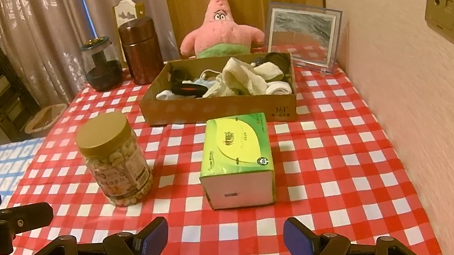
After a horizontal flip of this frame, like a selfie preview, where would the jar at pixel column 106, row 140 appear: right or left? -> right
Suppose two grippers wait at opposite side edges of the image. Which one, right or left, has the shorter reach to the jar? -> left
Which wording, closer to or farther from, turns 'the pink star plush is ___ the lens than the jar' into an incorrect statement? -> closer to
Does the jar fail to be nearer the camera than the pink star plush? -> no
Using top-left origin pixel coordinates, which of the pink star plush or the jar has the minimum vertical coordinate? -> the pink star plush
